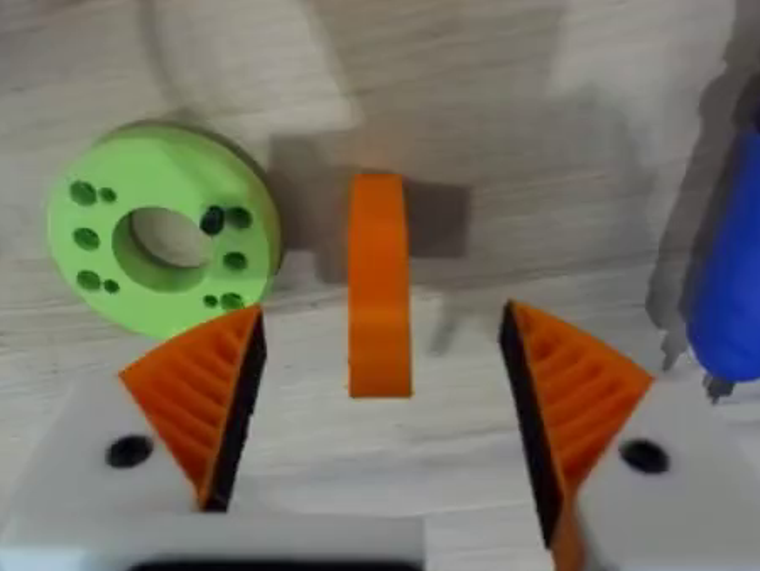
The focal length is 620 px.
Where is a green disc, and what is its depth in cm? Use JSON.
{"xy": [156, 166], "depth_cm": 22.3}
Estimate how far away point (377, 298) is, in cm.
19.3
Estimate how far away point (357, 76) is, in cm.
22.6
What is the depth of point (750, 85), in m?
0.226
